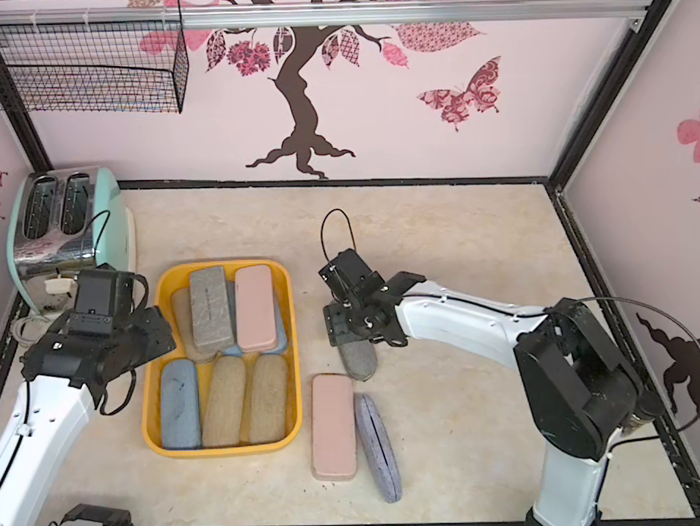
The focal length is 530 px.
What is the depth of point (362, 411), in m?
0.840
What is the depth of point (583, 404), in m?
0.491
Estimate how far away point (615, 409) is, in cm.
50.2
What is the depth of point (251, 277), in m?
0.985
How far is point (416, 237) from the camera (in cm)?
114.4
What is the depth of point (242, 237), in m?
1.140
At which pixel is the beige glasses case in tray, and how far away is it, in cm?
(266, 400), 86.8 cm
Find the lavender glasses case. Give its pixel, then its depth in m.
(374, 436), 0.812 m
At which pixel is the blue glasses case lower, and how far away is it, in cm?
(232, 350), 92.0 cm
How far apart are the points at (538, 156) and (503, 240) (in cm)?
26.6
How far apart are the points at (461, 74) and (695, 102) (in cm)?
39.5
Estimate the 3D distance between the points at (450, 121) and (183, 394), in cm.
80.3
